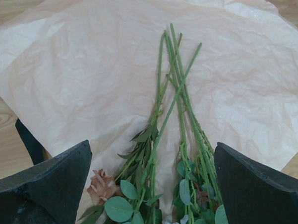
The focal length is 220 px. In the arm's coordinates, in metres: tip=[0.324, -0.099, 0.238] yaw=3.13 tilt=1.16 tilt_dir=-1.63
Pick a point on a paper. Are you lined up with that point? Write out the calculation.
Paper: pixel (64, 74)
Going straight down, the gripper lands at: (138, 165)
Offset right in the picture ≈ -0.131 m
Offset up in the picture ≈ 0.149 m
Picture right, in the arm's axes = (cos(yaw), sin(yaw)) = (cos(3.13), sin(3.13)) = (-1.000, 0.012)
Picture up, in the arm's axes = (-sin(yaw), cos(yaw)) = (-0.012, -1.000)
Move = offset right × picture right + offset up × picture up = -0.131 × (-1.000, 0.012) + 0.149 × (-0.012, -1.000) = (0.129, -0.151) m
Goal = tip + move = (0.324, -0.099) + (0.129, -0.151) = (0.453, -0.250) m
Length of the move = √(0.129² + (-0.151)²) = 0.199 m
Lined up (within 0.02 m)? 0.199 ≥ 0.02, so no
